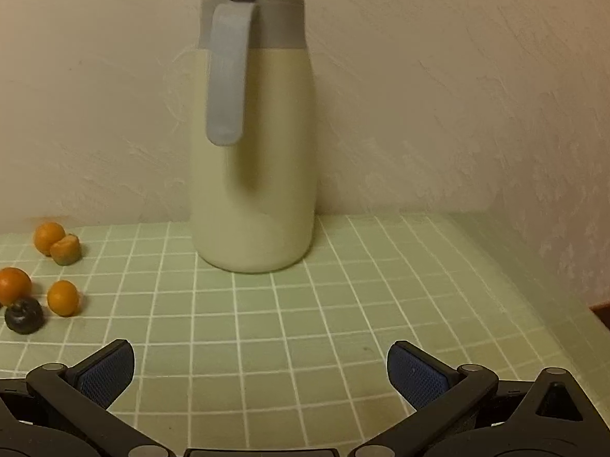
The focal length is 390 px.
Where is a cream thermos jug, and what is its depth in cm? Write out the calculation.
Position in the image: (255, 163)
Edges: (191, 126), (316, 127)
Size in pixels = √((316 − 191)² + (127 − 126)²) = 125 px
Actual size ≈ 11.1 cm
Depth = focal length × actual size / size in pixels = 390 × 11.1 / 125 = 34.6 cm
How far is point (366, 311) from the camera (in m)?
0.34
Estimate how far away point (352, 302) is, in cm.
34.7
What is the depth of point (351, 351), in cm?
29.5
